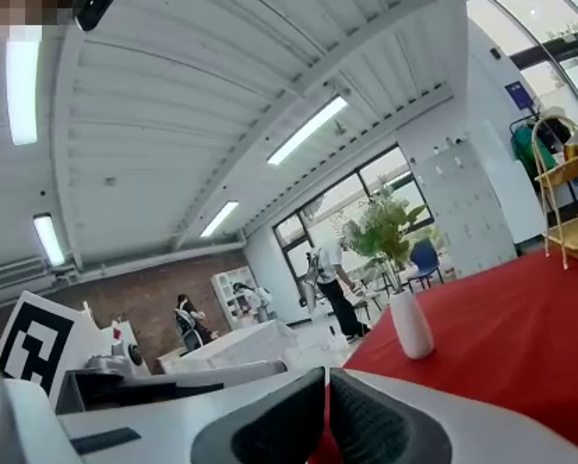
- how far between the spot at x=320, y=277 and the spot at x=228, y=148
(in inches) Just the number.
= 79.9
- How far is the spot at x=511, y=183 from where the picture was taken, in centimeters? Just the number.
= 176.4
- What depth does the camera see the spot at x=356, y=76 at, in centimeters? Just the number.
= 223.2
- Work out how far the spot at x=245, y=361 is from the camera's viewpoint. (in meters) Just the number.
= 1.176
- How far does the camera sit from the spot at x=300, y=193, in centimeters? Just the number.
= 440.7
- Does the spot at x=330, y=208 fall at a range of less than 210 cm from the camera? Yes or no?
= no
